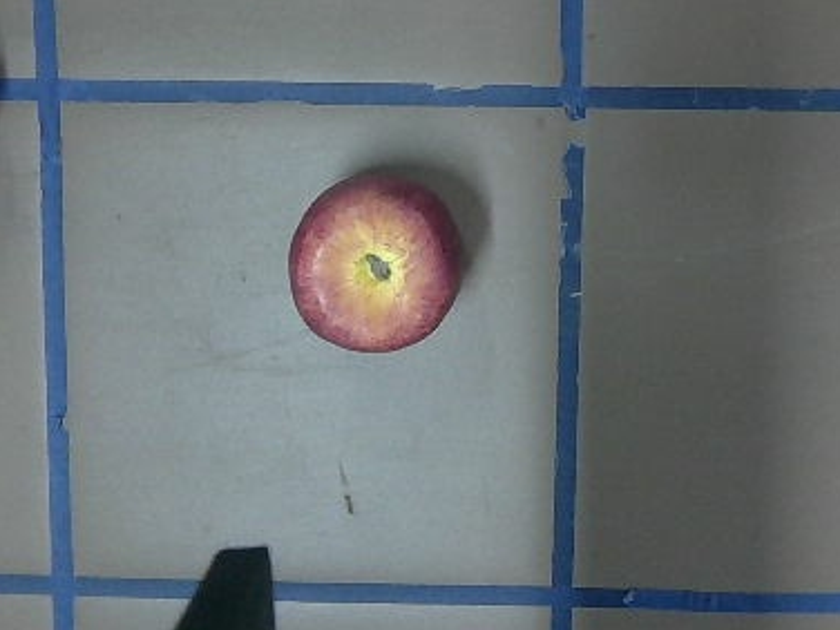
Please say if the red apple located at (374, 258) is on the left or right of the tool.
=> left
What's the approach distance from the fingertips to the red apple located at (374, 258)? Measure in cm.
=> around 26.3 cm
